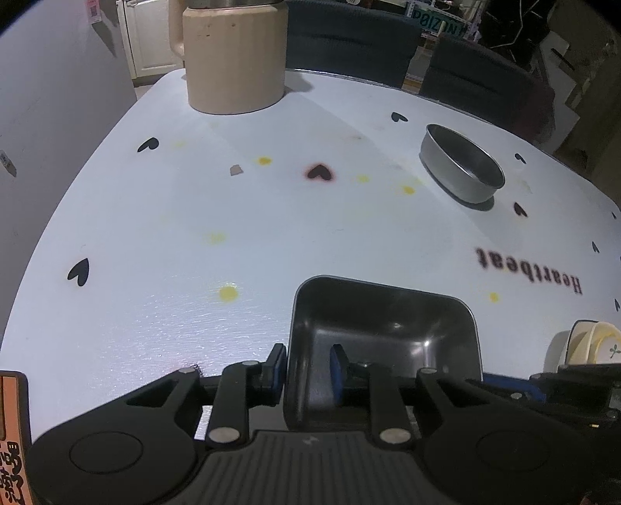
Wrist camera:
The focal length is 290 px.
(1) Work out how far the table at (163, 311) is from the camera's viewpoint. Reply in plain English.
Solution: From the look of it, the table at (163, 311) is 0.204 m from the camera.
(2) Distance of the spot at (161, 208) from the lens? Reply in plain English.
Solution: The distance from the camera to the spot at (161, 208) comes out to 0.244 m.
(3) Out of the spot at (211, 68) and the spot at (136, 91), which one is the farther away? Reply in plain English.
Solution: Out of the spot at (211, 68) and the spot at (136, 91), the one further from the camera is the spot at (136, 91).
